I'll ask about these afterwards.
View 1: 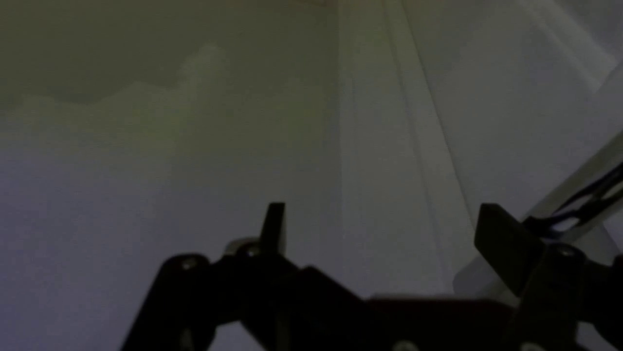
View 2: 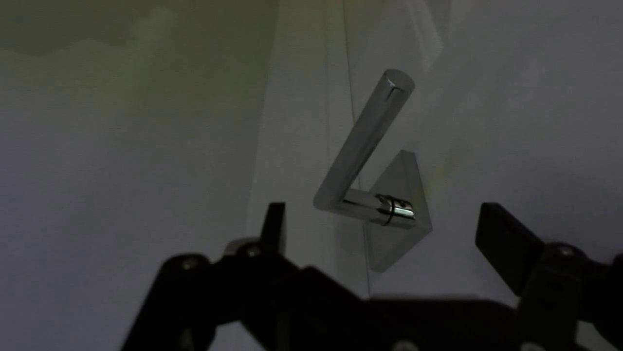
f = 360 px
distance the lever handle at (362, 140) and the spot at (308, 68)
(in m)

0.283

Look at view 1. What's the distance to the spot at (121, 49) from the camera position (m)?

0.563

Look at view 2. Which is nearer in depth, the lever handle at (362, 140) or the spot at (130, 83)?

lever handle at (362, 140)

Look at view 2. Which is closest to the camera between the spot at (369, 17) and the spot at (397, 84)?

spot at (397, 84)

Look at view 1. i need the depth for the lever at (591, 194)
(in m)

0.121

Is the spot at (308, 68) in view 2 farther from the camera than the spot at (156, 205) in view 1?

Yep.

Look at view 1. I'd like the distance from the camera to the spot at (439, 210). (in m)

0.293

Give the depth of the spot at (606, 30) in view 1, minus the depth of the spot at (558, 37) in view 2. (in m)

0.030

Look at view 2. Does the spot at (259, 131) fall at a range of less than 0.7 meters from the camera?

Yep.

